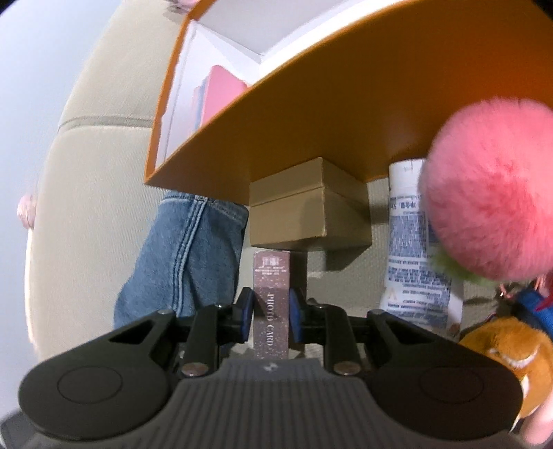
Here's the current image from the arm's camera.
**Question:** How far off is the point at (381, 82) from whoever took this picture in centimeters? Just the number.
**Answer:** 7.7

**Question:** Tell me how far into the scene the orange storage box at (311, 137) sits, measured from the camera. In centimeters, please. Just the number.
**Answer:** 11.9

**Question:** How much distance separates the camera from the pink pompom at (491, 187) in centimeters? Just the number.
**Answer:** 6.1

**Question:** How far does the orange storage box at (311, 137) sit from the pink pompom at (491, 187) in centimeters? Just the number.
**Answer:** 8.4

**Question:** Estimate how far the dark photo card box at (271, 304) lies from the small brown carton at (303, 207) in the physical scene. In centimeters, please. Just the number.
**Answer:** 5.6

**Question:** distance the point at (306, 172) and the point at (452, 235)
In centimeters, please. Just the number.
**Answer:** 8.4

